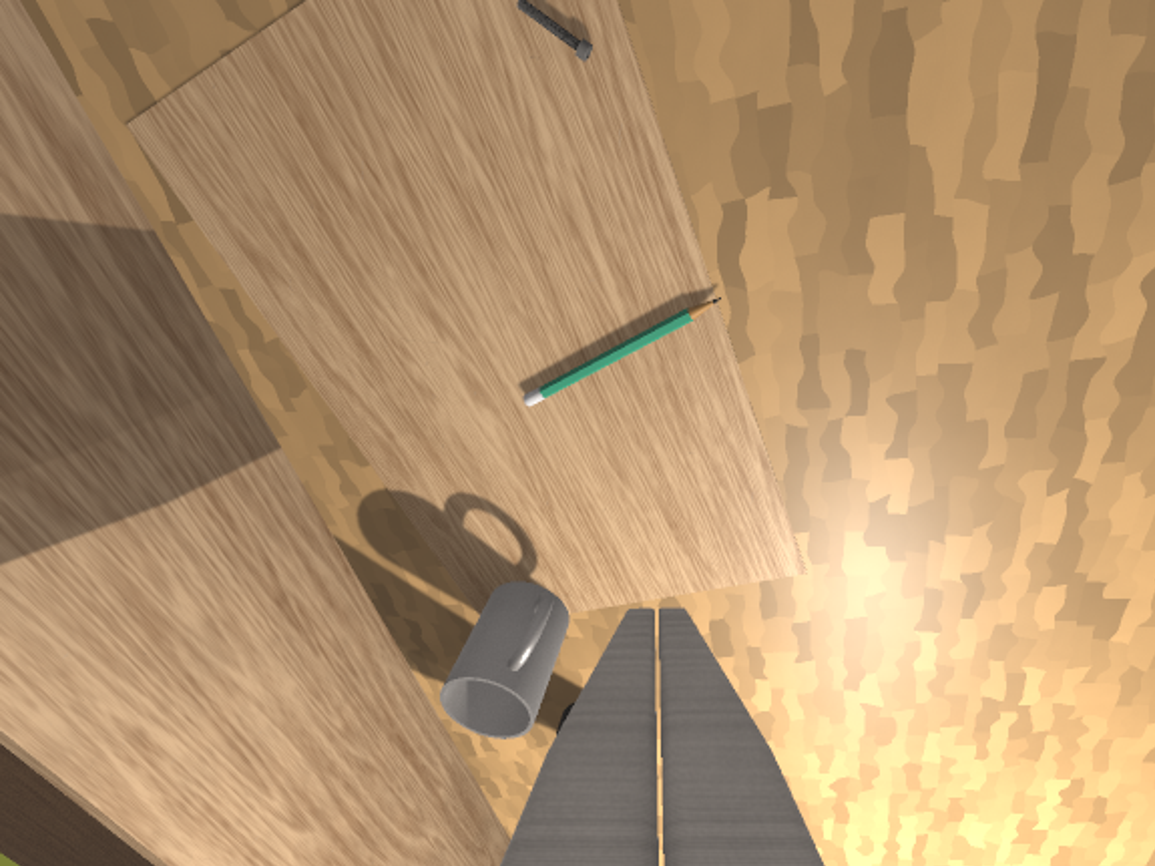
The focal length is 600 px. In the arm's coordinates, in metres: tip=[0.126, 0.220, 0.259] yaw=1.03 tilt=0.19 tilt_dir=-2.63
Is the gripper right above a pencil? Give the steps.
Pencil: pixel (617, 352)
Spot straight below the gripper: (720, 302)
Gap right in the image ≈ -0.059 m
Gap up in the image ≈ -0.030 m
Image right, in the arm's axes = (cos(yaw), sin(yaw)) = (cos(1.03), sin(1.03)) = (0.515, 0.857)
Image up, in the arm's axes = (-sin(yaw), cos(yaw)) = (-0.857, 0.515)
Move = gap right * image right + gap up * image up = -0.059 * (0.515, 0.857) + (-0.030) * (-0.857, 0.515) = (-0.005, -0.066) m
Target = tip + move = (0.126, 0.220) + (-0.005, -0.066) = (0.121, 0.154) m
Length of the move = sqrt((-0.005)^2 + (-0.066)^2) = 0.066 m
Lined up (within 0.02 m)? 0.066 >= 0.02, so no
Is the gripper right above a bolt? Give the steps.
Bolt: pixel (557, 31)
Spot straight below the gripper: (720, 302)
Gap right in the image ≈ -0.080 m
Gap up in the image ≈ 0.126 m
Image right, in the arm's axes = (cos(yaw), sin(yaw)) = (cos(1.03), sin(1.03)) = (0.515, 0.857)
Image up, in the arm's axes = (-sin(yaw), cos(yaw)) = (-0.857, 0.515)
Move = gap right * image right + gap up * image up = -0.080 * (0.515, 0.857) + 0.126 * (-0.857, 0.515) = (-0.149, -0.004) m
Target = tip + move = (0.126, 0.220) + (-0.149, -0.004) = (-0.023, 0.216) m
Length of the move = sqrt((-0.149)^2 + (-0.004)^2) = 0.149 m
Lined up (within 0.02 m)? 0.149 >= 0.02, so no
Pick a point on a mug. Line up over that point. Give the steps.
Mug: pixel (503, 662)
Spot straight below the gripper: (720, 302)
Gap right in the image ≈ -0.139 m
Gap up in the image ≈ -0.239 m
Image right, in the arm's axes = (cos(yaw), sin(yaw)) = (cos(1.03), sin(1.03)) = (0.515, 0.857)
Image up, in the arm's axes = (-sin(yaw), cos(yaw)) = (-0.857, 0.515)
Move = gap right * image right + gap up * image up = -0.139 * (0.515, 0.857) + (-0.239) * (-0.857, 0.515) = (0.133, -0.242) m
Target = tip + move = (0.126, 0.220) + (0.133, -0.242) = (0.259, -0.022) m
Length of the move = sqrt(0.133^2 + (-0.242)^2) = 0.276 m
Already lined up (within 0.02 m)? 0.276 >= 0.02, so no
